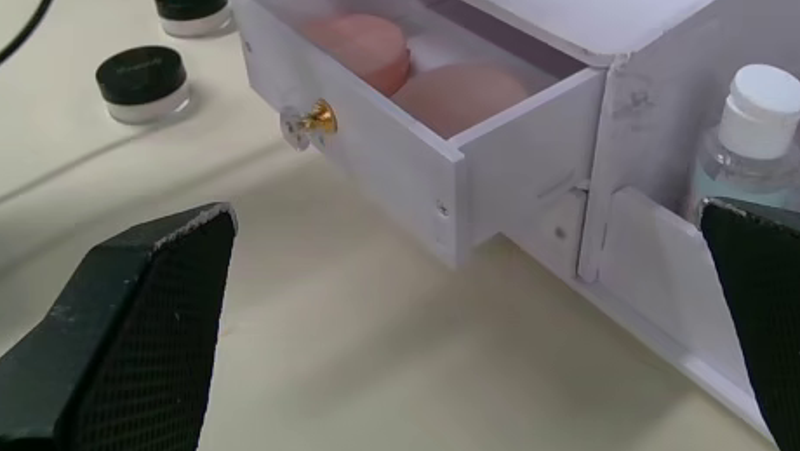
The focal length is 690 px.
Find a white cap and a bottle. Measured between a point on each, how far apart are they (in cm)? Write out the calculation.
White cap: at (766, 105), depth ≈ 21.6 cm
Bottle: at (750, 159), depth ≈ 22.5 cm
Gap across the image ≈ 1.7 cm
Depth gap = 22.5 − 21.6 = 0.9 cm
Total distance = √(gap across the image² + depth gap²) = √(1.7² + 0.9²) = 1.9 cm
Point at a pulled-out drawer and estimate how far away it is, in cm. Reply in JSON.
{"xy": [465, 188], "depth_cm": 20.7}
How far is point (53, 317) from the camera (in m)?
0.07
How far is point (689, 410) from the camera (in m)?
0.27
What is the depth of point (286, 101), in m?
0.29
